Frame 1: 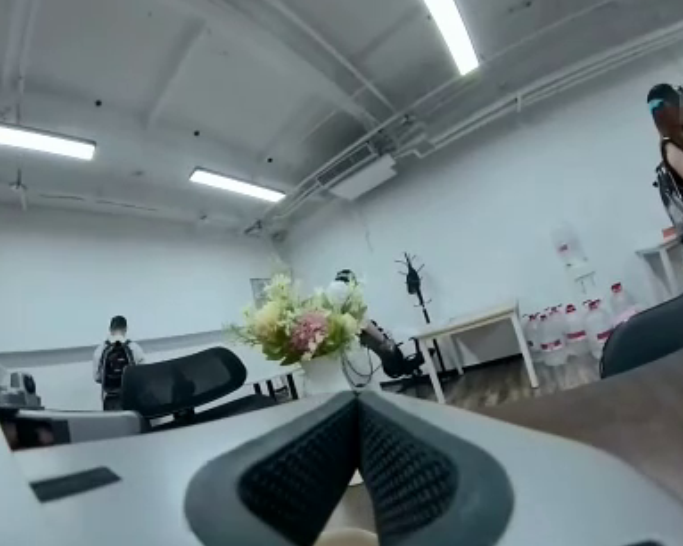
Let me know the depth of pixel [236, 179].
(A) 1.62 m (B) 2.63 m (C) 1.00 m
B
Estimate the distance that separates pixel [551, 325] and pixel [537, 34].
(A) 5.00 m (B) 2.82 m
B
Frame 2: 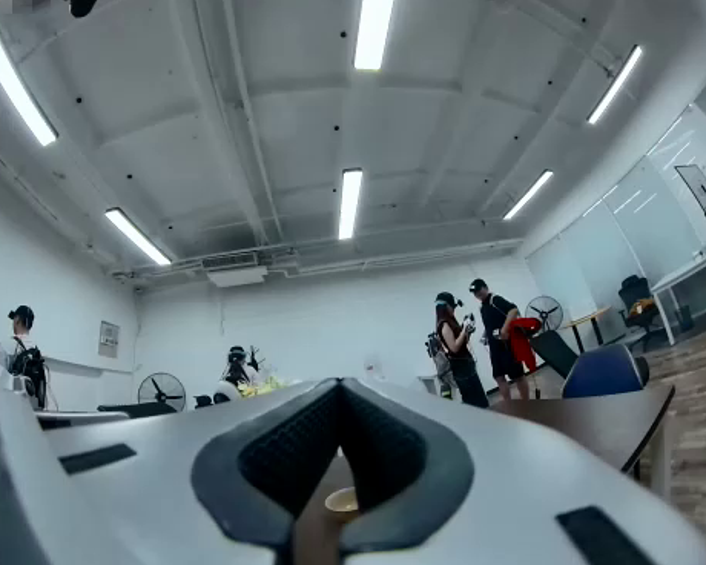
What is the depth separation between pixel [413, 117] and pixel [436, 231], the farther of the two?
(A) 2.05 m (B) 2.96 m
A
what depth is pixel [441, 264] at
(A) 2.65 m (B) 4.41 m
B
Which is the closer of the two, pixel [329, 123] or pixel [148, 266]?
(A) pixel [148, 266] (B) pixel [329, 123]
B
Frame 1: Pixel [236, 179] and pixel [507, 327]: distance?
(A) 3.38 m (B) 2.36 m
A
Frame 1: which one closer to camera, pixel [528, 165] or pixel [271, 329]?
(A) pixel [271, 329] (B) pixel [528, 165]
A
